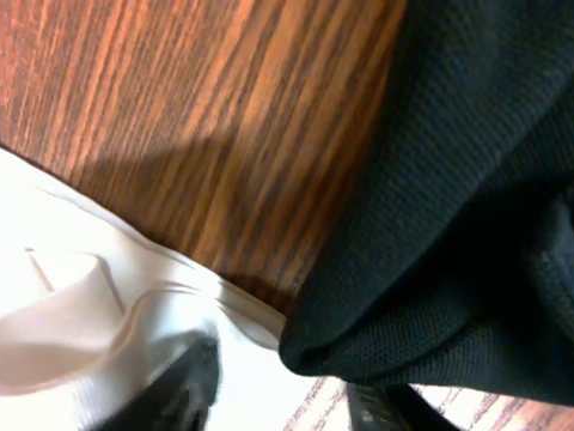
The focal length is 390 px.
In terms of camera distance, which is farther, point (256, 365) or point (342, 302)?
point (256, 365)

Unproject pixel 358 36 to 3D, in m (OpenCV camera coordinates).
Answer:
(0.014, -0.035, 0.076)

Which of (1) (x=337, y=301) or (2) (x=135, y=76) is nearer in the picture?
(1) (x=337, y=301)

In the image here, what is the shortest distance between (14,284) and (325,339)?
9.4 centimetres

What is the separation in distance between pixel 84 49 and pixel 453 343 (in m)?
0.099

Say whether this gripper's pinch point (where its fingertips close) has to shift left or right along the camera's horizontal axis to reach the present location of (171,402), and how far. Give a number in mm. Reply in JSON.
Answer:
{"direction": "left", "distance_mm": 17}

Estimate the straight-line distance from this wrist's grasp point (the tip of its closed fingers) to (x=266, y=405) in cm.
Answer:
1.9

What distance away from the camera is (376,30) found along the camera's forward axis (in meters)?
0.075

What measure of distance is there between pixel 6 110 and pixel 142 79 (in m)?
0.039

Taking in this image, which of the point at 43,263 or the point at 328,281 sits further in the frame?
the point at 43,263

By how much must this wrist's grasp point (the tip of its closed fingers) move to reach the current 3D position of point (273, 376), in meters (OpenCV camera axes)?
(-0.002, 0.007, 0.005)

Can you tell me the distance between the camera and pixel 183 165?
3.56 inches

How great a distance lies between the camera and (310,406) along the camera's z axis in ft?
0.333

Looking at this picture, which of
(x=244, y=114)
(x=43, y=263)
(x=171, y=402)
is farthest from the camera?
(x=43, y=263)

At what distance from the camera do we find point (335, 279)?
0.064 m

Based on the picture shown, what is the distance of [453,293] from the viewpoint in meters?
0.070

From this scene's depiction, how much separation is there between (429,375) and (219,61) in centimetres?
7.5

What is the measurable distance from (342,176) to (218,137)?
0.029 meters

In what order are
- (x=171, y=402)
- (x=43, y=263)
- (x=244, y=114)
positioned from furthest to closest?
1. (x=43, y=263)
2. (x=244, y=114)
3. (x=171, y=402)

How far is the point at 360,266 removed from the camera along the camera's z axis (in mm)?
62

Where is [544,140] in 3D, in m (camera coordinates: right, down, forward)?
(0.042, -0.012, 0.063)

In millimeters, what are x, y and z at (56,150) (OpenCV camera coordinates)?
(-58, -16, 96)

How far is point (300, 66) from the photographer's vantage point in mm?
79

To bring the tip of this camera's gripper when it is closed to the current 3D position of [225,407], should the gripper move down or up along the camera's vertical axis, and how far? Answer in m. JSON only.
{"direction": "down", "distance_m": 0.018}

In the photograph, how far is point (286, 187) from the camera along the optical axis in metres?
0.087

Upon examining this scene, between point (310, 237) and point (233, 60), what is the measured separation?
1.66 inches

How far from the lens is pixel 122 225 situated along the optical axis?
97mm
